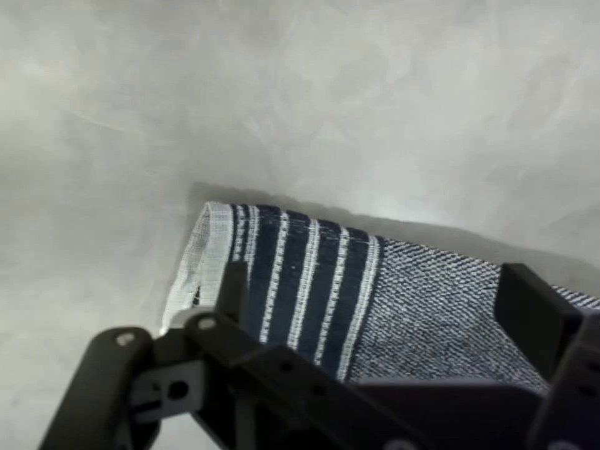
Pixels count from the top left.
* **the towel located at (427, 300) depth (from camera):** 0.302 meters.
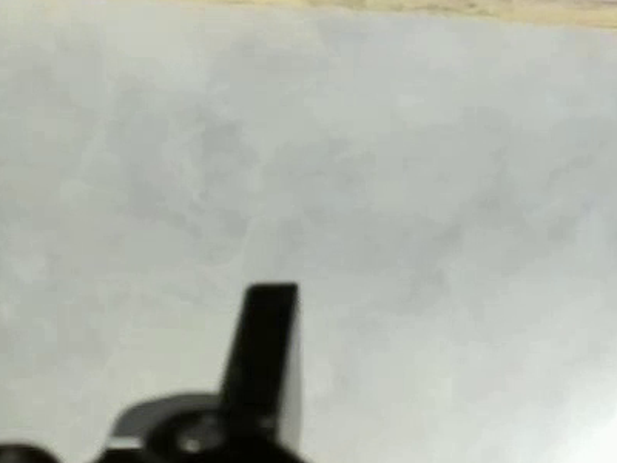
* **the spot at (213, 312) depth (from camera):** 0.397 meters.
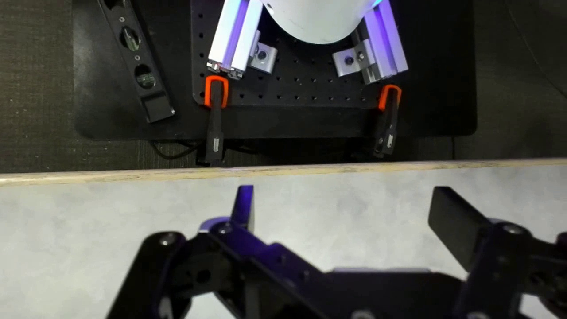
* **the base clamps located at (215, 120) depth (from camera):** 0.395 meters.
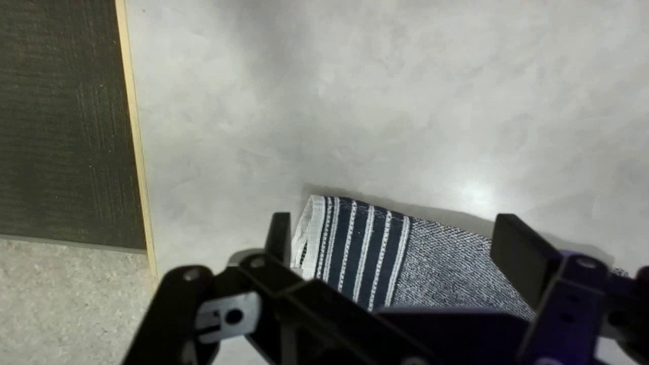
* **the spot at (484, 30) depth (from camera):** 0.349 meters.
